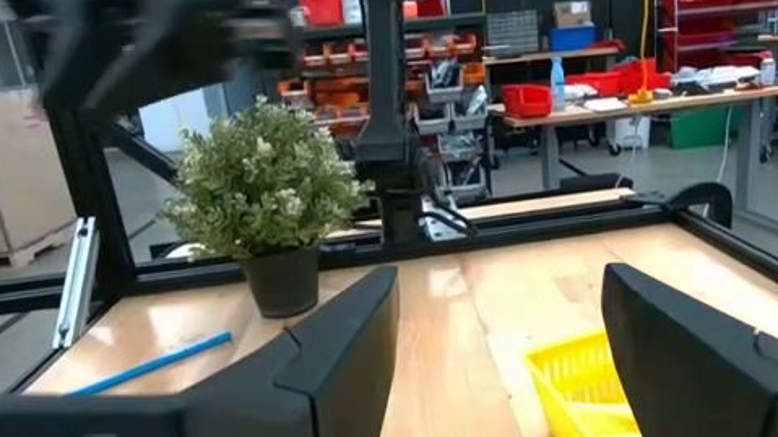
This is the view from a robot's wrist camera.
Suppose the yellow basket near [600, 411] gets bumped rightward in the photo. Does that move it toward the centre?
No
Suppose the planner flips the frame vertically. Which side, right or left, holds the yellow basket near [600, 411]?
Right
